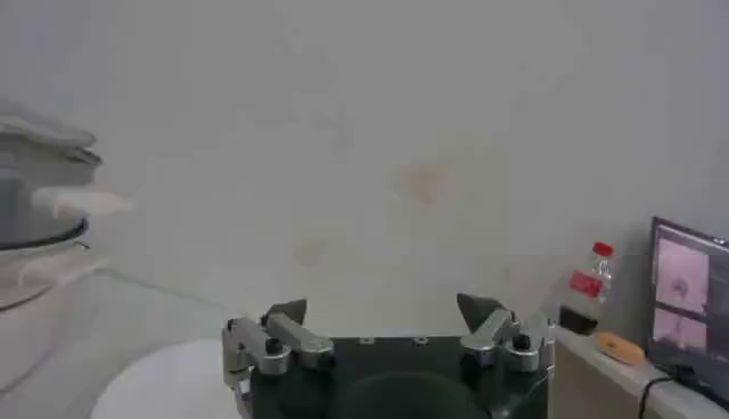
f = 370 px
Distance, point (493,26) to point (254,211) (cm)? It's about 52.6 cm.
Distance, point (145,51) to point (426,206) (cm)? It's about 55.1 cm.
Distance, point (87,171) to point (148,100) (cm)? It's about 34.6 cm.
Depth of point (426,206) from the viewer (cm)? 66.6 cm, roughly.
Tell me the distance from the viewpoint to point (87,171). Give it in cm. 34.2 cm or so.
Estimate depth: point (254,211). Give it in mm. Point (254,211) sits about 649 mm away.
